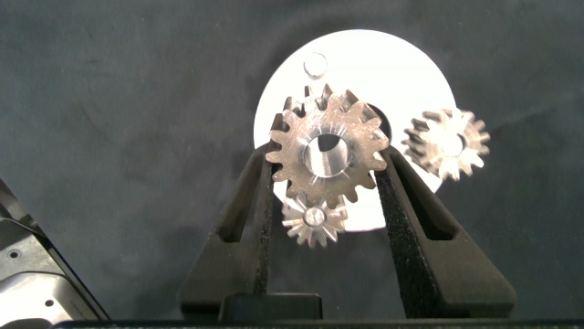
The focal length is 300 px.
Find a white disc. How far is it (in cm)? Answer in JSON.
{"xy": [361, 60], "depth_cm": 19.1}
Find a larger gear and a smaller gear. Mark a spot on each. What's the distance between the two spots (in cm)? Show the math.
Larger gear: pixel (325, 172), depth ≈ 10.6 cm
Smaller gear: pixel (313, 222), depth ≈ 19.1 cm
Gap across the image ≈ 3.4 cm
Depth gap = 19.1 − 10.6 = 8.5 cm
Straight-line distance = √(gap across the image² + depth gap²) = √(3.4² + 8.5²) = 9.2 cm
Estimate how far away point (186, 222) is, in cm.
23.4
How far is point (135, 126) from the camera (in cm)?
21.6
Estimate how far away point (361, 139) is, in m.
0.100
